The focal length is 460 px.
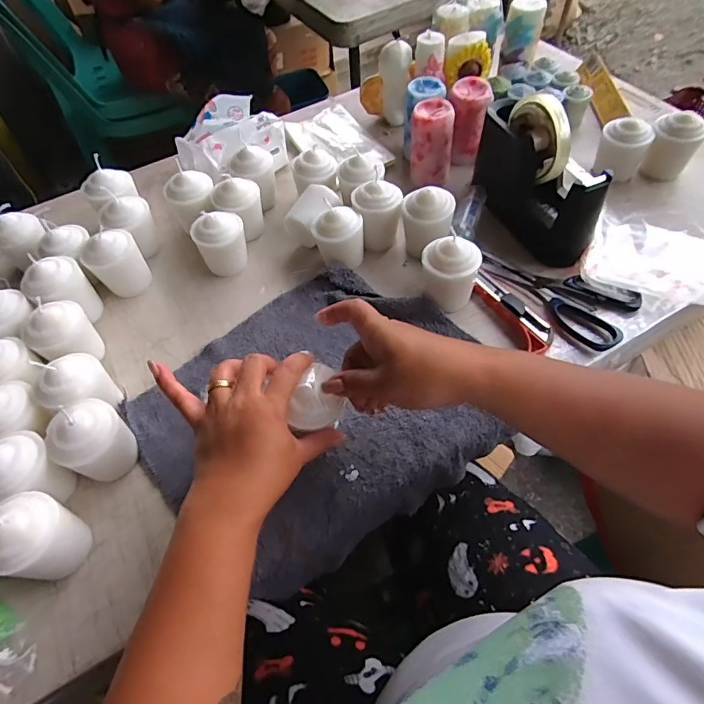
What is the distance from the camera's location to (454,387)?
31.3cm

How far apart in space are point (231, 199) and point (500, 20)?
1.589 ft

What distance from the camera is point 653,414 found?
292mm

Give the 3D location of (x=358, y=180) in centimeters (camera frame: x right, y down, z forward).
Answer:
(0.8, -20.2, 54.5)

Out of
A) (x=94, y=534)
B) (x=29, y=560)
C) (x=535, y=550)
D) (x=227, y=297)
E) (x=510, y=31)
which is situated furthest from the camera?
(x=510, y=31)

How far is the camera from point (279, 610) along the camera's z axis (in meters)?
0.52

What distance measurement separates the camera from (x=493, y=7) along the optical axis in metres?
0.66

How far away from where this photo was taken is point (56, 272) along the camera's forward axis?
0.47m

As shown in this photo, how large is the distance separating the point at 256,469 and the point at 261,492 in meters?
0.02

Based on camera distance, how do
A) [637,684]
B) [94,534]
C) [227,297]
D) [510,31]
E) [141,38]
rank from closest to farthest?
[637,684] < [94,534] < [227,297] < [510,31] < [141,38]

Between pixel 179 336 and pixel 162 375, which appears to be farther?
pixel 179 336

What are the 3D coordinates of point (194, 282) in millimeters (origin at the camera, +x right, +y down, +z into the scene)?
(-188, -83, 553)

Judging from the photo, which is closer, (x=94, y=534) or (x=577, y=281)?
(x=94, y=534)

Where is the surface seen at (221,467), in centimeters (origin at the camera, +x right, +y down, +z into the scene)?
(-9.0, 7.9, 31.8)

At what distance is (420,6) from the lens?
3.181 feet

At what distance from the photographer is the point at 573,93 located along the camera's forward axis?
643mm

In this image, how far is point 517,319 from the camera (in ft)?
1.53

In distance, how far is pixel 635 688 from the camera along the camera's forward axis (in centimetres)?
20.4

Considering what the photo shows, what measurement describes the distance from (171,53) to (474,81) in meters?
1.04

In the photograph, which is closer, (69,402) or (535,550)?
(69,402)

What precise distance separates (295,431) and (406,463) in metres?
0.10

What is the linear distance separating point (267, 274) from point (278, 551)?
1.014ft

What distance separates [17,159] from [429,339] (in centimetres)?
206.7
